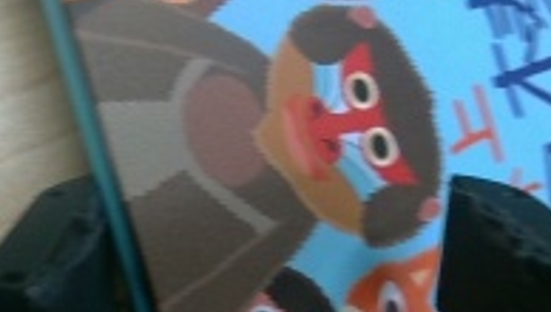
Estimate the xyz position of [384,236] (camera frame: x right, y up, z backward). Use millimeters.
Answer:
(20, -15, -117)

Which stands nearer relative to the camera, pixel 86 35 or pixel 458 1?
pixel 86 35

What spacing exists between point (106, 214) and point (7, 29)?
1.67 inches

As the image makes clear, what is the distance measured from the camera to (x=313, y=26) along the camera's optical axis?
0.391ft

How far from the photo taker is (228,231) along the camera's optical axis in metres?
0.10

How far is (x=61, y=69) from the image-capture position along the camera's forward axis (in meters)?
0.10

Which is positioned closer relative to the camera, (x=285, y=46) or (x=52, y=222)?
(x=52, y=222)

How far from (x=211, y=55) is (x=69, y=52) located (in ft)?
0.07

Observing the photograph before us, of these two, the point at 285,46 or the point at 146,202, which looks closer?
the point at 146,202

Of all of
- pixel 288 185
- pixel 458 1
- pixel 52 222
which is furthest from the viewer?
pixel 458 1

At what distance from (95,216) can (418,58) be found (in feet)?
0.28

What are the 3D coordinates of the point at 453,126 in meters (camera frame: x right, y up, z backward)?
(0.038, 0.006, -0.139)

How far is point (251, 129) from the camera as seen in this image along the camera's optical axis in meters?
0.10

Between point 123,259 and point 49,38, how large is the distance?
0.04m

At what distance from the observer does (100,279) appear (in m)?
0.08

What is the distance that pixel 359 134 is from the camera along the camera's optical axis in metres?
0.12

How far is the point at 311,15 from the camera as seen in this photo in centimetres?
12.0

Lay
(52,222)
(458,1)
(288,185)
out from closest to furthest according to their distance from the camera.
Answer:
(52,222) < (288,185) < (458,1)

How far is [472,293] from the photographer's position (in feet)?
0.29

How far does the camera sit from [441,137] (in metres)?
0.14

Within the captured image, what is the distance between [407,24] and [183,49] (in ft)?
0.19

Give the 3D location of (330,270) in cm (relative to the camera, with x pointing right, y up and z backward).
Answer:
(0.9, -2.0, -10.6)

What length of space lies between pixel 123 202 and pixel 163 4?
0.03 m
